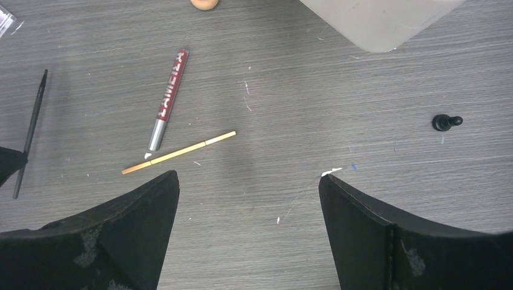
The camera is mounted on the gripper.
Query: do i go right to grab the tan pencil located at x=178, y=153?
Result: nope
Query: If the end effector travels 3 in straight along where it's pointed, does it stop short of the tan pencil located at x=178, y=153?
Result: yep
